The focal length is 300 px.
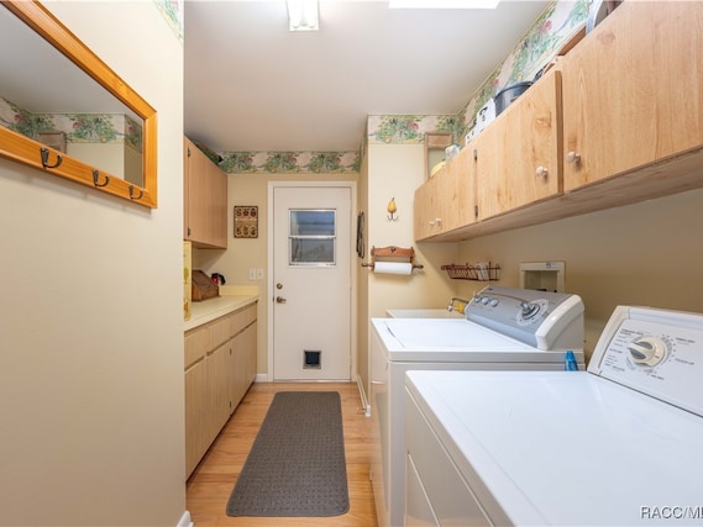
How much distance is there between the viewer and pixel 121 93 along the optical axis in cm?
87

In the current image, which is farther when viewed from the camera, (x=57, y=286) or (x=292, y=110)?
(x=292, y=110)

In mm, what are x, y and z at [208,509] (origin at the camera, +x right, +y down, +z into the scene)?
(-726, 1237, 1456)

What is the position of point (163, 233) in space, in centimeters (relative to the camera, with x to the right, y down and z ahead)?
(-74, -12, 112)

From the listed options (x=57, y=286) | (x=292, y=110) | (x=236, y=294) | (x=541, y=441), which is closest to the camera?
(x=541, y=441)

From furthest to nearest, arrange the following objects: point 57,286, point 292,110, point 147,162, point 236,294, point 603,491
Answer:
point 236,294 > point 292,110 > point 147,162 > point 57,286 > point 603,491

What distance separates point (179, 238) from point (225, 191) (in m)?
1.92

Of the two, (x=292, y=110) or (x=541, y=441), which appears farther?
(x=292, y=110)

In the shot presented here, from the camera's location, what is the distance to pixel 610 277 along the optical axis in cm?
113

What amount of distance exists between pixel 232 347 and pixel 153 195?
158 cm

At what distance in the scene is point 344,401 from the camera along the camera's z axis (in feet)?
8.69

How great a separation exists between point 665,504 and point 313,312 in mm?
2836

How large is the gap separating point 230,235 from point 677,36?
311 centimetres

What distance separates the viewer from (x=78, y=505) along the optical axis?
2.41 ft

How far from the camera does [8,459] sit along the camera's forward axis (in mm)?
568

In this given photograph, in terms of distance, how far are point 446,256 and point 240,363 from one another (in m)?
1.95

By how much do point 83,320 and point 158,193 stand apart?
0.54m

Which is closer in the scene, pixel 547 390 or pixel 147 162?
pixel 547 390

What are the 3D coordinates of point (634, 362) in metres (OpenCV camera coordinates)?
(0.71, 0.25, 0.80)

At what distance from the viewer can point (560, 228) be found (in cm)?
137

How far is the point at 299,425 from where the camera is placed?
7.35 ft

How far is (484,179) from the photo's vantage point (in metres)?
1.27

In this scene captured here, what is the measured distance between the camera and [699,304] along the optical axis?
0.87m
